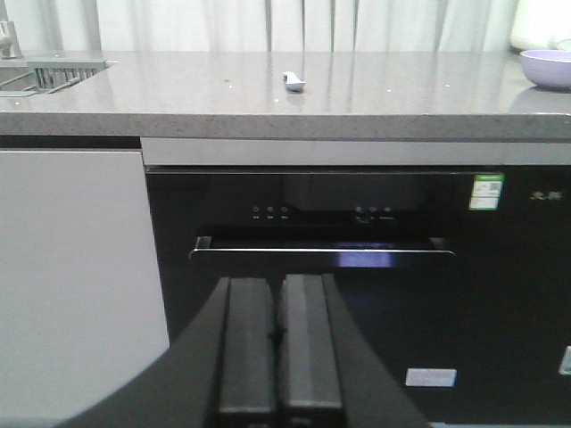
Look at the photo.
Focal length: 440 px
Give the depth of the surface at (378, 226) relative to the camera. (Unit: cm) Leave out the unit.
77
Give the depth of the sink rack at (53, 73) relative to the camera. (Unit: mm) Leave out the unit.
1129
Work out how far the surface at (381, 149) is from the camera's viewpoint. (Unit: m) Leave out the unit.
0.72
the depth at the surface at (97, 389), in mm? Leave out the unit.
965
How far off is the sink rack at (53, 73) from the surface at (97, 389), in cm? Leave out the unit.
77
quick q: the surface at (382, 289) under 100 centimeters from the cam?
Yes.
